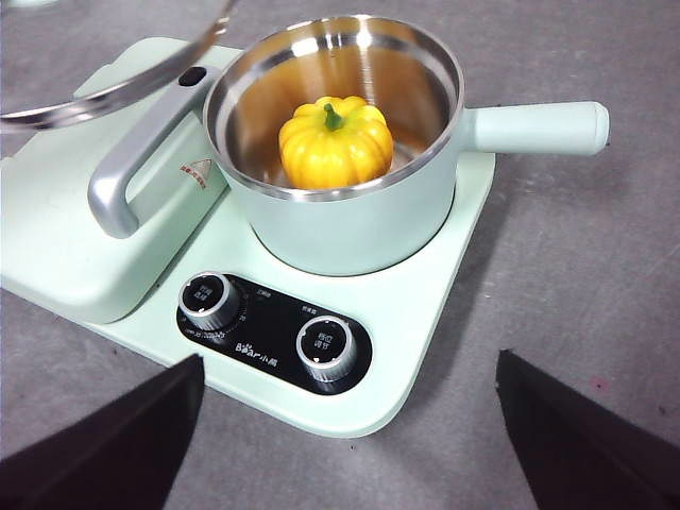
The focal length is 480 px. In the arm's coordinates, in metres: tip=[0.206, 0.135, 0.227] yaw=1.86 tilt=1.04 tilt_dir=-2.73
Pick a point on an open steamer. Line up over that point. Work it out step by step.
Open steamer: at (356, 228)
Where the gripper would land: below the image
Error right in the image: about -0.015 m
Error up in the image: about 0.126 m
Image right, in the arm's axes = (cos(yaw), sin(yaw)) = (cos(1.86), sin(1.86)) = (-0.285, 0.958)
Image up, in the arm's axes = (-sin(yaw), cos(yaw)) = (-0.958, -0.285)
Move = error right * image right + error up * image up = -0.015 * (-0.285, 0.958) + 0.126 * (-0.958, -0.285) = (-0.116, -0.050) m
Goal = tip + move = (0.206, 0.135) + (-0.116, -0.050) = (0.090, 0.085) m
Distance to move = sqrt((-0.116)^2 + (-0.050)^2) = 0.126 m
Lined up before moving (within 0.02 m)? 0.126 >= 0.02, so no
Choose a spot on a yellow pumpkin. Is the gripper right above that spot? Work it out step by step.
Yellow pumpkin: at (337, 140)
Where the gripper would land: below the image
Error right in the image: about -0.025 m
Error up in the image: about 0.199 m
Image right, in the arm's axes = (cos(yaw), sin(yaw)) = (cos(1.86), sin(1.86)) = (-0.285, 0.958)
Image up, in the arm's axes = (-sin(yaw), cos(yaw)) = (-0.958, -0.285)
Move = error right * image right + error up * image up = -0.025 * (-0.285, 0.958) + 0.199 * (-0.958, -0.285) = (-0.184, -0.081) m
Goal = tip + move = (0.206, 0.135) + (-0.184, -0.081) = (0.022, 0.054) m
Distance to move = sqrt((-0.184)^2 + (-0.081)^2) = 0.201 m
Lined up (within 0.02 m)? 0.201 >= 0.02, so no
